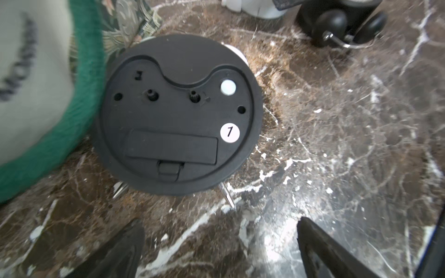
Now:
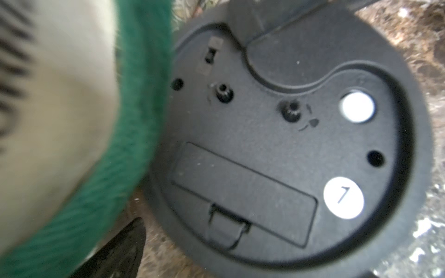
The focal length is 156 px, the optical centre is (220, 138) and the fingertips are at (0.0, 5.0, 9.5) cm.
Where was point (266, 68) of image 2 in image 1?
[175, 76]
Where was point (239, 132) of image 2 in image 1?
[166, 115]
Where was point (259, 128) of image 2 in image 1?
[178, 110]
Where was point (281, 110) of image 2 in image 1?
[189, 97]
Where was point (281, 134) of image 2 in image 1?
[191, 110]
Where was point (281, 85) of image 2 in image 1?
[186, 84]
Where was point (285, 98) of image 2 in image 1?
[190, 90]
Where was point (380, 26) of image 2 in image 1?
[260, 50]
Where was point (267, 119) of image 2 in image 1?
[181, 104]
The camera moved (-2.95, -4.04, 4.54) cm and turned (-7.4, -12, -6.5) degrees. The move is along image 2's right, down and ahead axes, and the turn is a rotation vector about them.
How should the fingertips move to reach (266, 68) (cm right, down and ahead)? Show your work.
Match in image 1: (175, 76)
Lens distortion: small
With the camera's turn undone = (175, 76) rotated by (7.4, 12, 6.5) degrees = (216, 51)
Shift in x = 216 - 266 = -50 px
Pixels from centre = 216 - 220 = -4 px
Depth = (focal length * move right - pixels from centre * move ahead) / shift = (156 * (-2.95) - (-4) * 4.54) / (-50) = (-460.2 - (-18.16)) / (-50) = -442.04 / (-50) = 8.8 cm
Right of the camera ~ 2.6 cm
Down from the camera ~ -3.7 cm
Offset = (right, down, depth) - fingertips = (2.6, -3.7, 8.8) - (0.0, 5.0, 9.5) = (2.6, -8.7, -0.7) cm
Between the fingers? no
